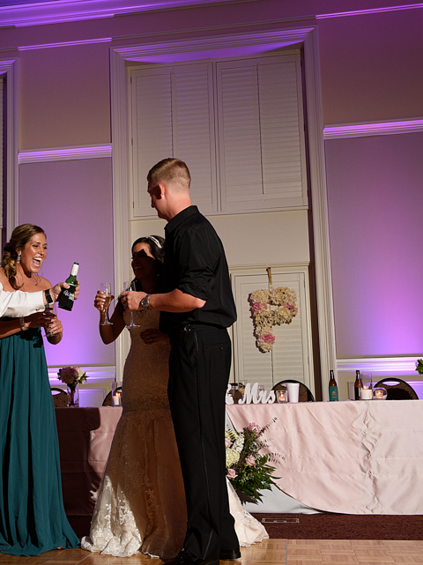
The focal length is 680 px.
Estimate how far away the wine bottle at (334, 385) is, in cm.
509.8
